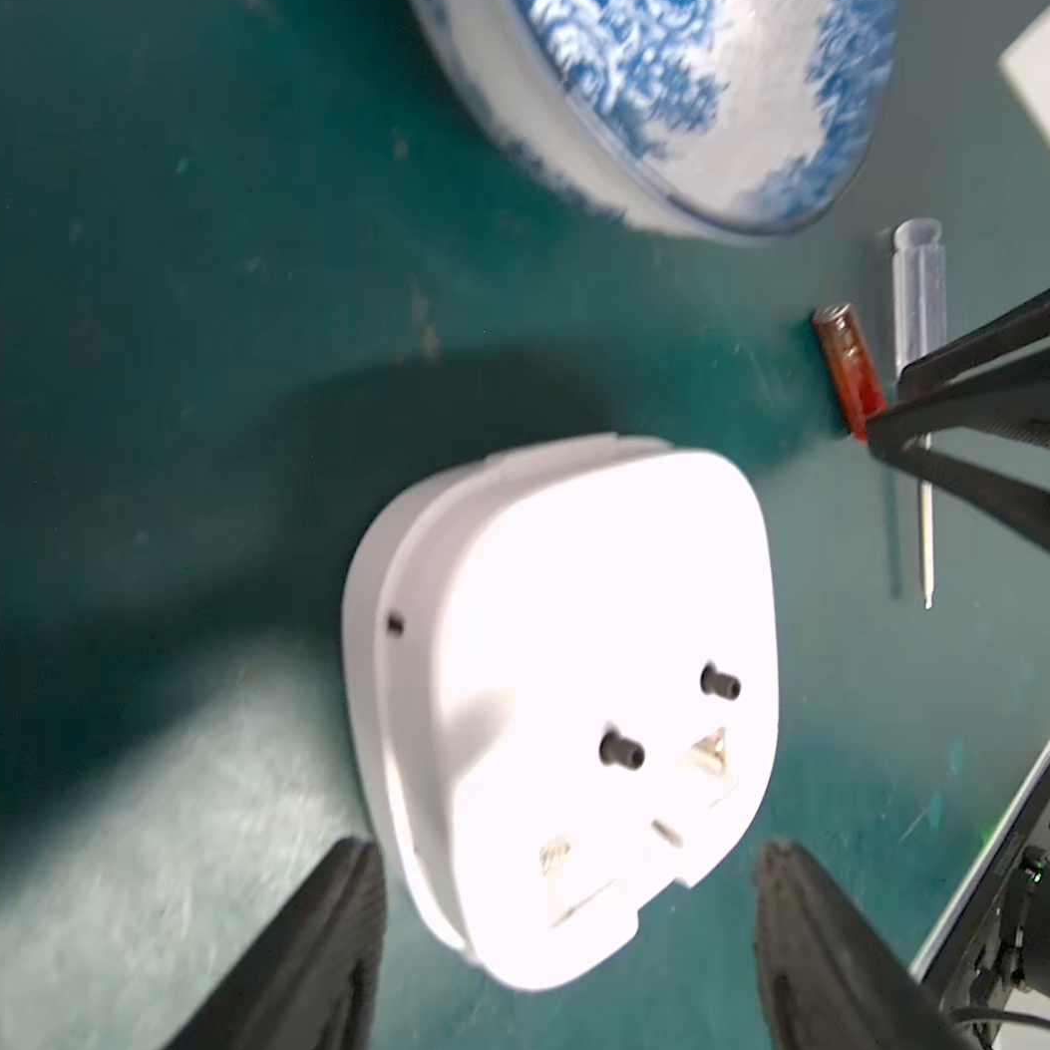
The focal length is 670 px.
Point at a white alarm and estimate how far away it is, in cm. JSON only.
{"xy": [554, 687], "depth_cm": 11.9}
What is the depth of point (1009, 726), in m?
0.364
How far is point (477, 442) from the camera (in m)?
0.145
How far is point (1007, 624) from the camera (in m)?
0.353
